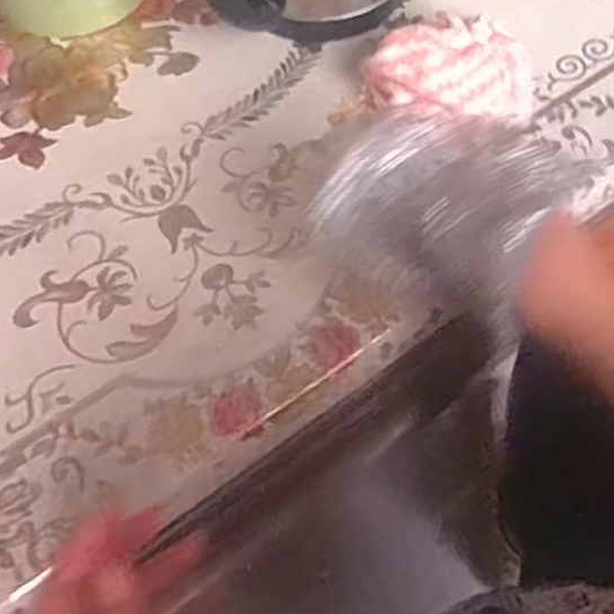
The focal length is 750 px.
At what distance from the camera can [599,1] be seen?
60.7 cm

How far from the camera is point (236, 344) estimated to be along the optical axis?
490 millimetres

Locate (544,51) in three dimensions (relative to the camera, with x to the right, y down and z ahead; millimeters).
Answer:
(198, -213, 580)

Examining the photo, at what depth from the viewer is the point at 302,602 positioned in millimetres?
824

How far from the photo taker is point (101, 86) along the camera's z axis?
589 millimetres

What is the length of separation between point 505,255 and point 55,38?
44.2 centimetres

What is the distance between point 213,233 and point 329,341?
116mm

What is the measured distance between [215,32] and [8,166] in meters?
0.198

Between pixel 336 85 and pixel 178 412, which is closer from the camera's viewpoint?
pixel 178 412

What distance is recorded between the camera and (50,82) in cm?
59.4

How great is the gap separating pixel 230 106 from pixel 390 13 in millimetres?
168

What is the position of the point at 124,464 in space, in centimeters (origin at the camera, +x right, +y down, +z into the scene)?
(-10.3, 8.7, 46.1)

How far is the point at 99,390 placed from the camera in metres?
0.481

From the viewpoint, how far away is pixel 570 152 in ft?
1.780

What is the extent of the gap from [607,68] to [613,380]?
0.974 feet

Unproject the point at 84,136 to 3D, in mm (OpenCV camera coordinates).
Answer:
(-168, -134, 571)

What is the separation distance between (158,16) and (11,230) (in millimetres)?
224

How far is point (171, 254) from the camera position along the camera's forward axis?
52.3 centimetres

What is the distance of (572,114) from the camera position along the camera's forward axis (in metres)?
0.554
